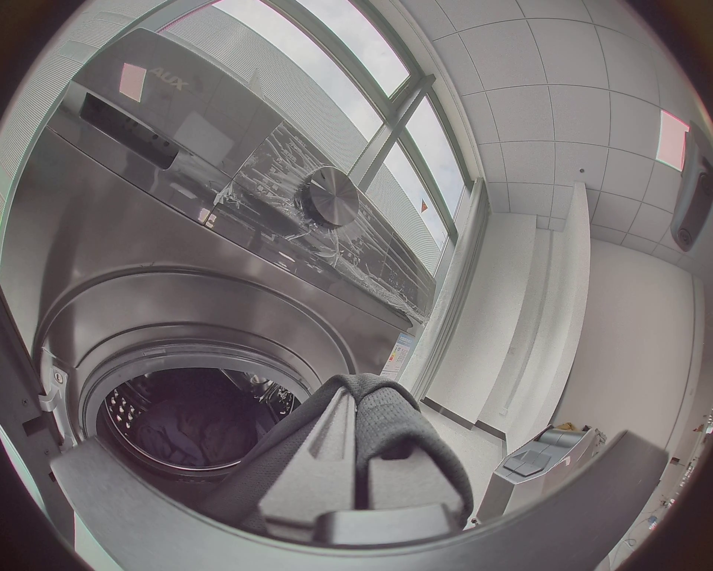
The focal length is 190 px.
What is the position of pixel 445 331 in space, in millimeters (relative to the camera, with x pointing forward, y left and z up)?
(1779, -882, -459)

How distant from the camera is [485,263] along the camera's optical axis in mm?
1965

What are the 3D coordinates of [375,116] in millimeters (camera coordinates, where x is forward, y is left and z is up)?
(1044, -131, 1115)

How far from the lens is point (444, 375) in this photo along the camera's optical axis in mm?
1854

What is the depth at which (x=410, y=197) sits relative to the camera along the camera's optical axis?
54.36 inches

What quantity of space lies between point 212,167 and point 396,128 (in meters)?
1.352

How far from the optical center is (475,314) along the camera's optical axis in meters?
1.873

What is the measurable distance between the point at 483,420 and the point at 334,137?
2803 mm

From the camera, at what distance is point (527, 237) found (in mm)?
1745

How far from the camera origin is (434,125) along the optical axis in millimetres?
1301

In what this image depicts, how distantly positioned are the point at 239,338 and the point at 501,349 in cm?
221.5

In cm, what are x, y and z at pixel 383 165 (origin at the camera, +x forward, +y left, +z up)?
(113.0, -17.8, 76.6)

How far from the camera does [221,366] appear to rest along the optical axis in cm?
15.1

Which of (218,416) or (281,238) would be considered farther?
(218,416)

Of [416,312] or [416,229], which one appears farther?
[416,229]

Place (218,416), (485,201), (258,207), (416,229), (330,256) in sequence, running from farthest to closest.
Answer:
1. (485,201)
2. (416,229)
3. (218,416)
4. (330,256)
5. (258,207)

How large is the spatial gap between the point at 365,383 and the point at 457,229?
2.153 meters

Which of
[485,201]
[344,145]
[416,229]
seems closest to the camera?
[344,145]

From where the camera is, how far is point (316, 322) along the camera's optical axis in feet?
0.705

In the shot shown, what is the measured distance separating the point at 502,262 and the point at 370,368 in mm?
2277

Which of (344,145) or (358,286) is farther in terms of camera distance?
(344,145)

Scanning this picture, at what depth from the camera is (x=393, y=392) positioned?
0.239 ft

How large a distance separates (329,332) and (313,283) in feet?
0.227
